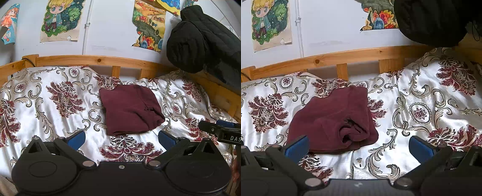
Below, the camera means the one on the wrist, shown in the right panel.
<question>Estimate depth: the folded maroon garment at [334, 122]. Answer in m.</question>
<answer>0.361 m</answer>
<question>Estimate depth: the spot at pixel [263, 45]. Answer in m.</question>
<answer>0.696 m</answer>
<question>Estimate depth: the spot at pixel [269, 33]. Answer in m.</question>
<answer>0.676 m</answer>
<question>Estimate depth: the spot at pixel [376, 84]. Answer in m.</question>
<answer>0.615 m</answer>
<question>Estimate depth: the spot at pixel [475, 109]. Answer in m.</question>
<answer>0.348 m</answer>
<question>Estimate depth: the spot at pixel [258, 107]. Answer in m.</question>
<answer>0.466 m</answer>
